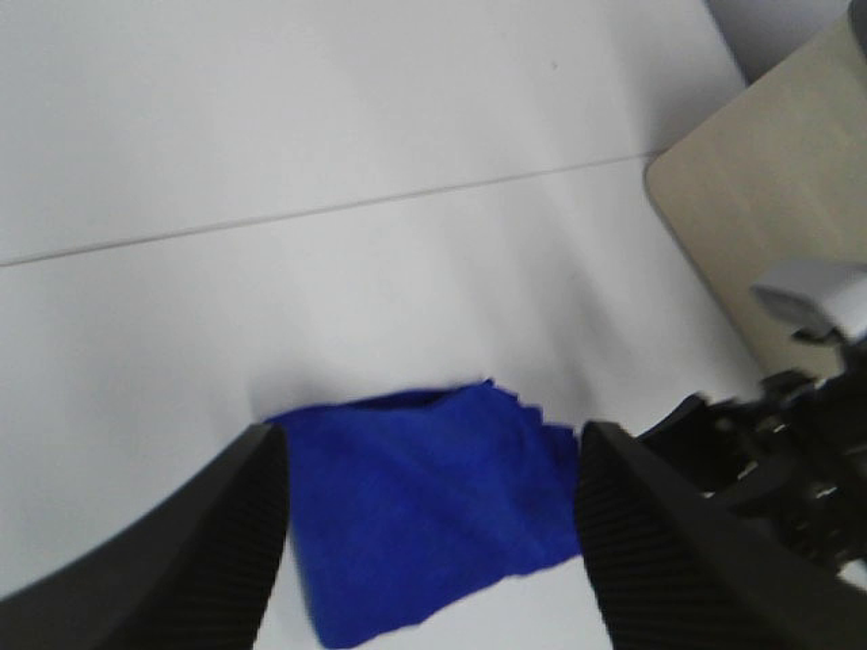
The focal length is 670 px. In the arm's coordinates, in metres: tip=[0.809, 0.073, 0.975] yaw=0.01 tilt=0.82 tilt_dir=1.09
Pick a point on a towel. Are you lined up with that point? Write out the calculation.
Towel: at (435, 509)
Going straight down, the gripper lands at: (190, 507)
Error right in the image ≈ 0.114 m
Error up in the image ≈ 0.000 m
Image right, in the arm's axes = (cos(yaw), sin(yaw)) = (cos(0.01), sin(0.01)) = (1.000, 0.010)
Image up, in the arm's axes = (-sin(yaw), cos(yaw)) = (-0.010, 1.000)
Move = error right × image right + error up × image up = 0.114 × (1.000, 0.010) + 0.000 × (-0.010, 1.000) = (0.114, 0.001) m
New position = tip + move = (0.809, 0.073) + (0.114, 0.001) = (0.923, 0.074) m
Length of the move = √(0.114² + 0.001²) = 0.114 m
Lined up (within 0.02 m)? 0.114 ≥ 0.02, so no
